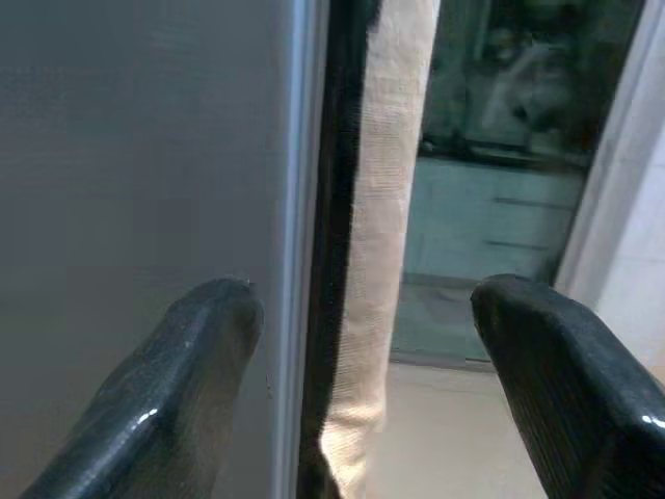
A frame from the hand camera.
What is the distance between the camera and the spot at pixel (411, 73)? Answer in a sentence.
The range from the camera to the spot at pixel (411, 73) is 0.126 m.
Find the distance between the spot at pixel (421, 72) and the camera. Answer in a sentence.
From the viewpoint of this photo, the spot at pixel (421, 72) is 0.128 m away.
Can you tell how far the spot at pixel (584, 427) is from the camera? Answer in a sentence.
The depth of the spot at pixel (584, 427) is 0.062 m.
Depth-wise, how much farther is the spot at pixel (642, 106) than the spot at pixel (382, 104)? Answer in a sentence.
The offset in depth of the spot at pixel (642, 106) relative to the spot at pixel (382, 104) is 0.855 m.
Tell me how far it is between the spot at pixel (369, 402) and the spot at pixel (584, 427). Answer in a sentence.
The Euclidean distance from the spot at pixel (369, 402) to the spot at pixel (584, 427) measures 0.116 m.
Which is the more distant of the spot at pixel (369, 402) and the spot at pixel (373, 284)? Answer in a sentence.
Of the pair the spot at pixel (369, 402) and the spot at pixel (373, 284), the one farther out is the spot at pixel (369, 402).
